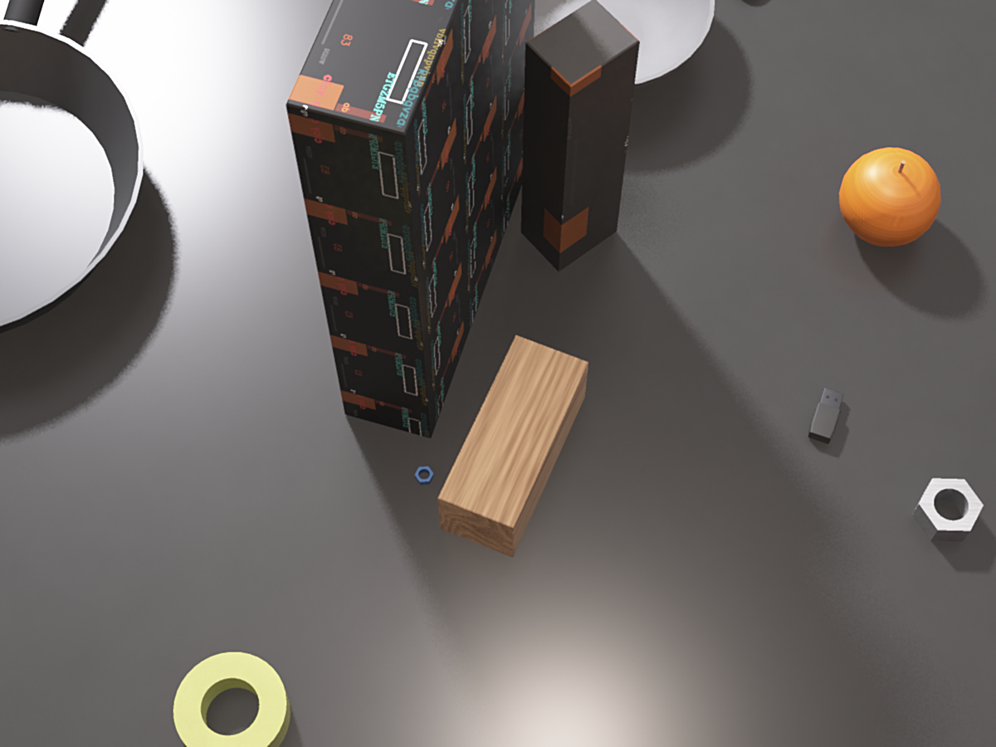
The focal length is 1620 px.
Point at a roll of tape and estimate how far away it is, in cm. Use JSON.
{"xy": [221, 680], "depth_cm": 88.6}
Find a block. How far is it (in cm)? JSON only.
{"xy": [513, 446], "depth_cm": 91.9}
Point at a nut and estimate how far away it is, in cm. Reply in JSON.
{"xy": [422, 471], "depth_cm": 96.0}
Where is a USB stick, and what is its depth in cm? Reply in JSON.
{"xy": [826, 416], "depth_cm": 97.0}
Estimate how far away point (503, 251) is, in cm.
103.3
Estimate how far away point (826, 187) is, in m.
1.055
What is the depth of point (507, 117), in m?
0.935
